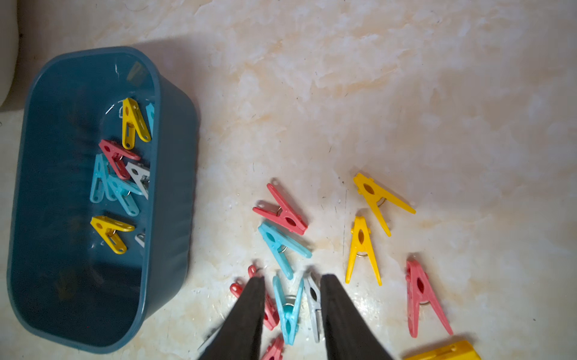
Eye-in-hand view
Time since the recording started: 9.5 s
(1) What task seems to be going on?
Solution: Clothespins seem to be getting picked up from the surface and put into a bin.
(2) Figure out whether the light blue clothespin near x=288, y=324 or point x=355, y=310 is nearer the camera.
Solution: point x=355, y=310
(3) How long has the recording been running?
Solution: 9.5 seconds
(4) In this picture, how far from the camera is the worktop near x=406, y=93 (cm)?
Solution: 18.7 cm
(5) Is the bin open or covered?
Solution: The bin is open, with no lid on it.
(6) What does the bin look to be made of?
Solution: The bin looks to be made of plastic.
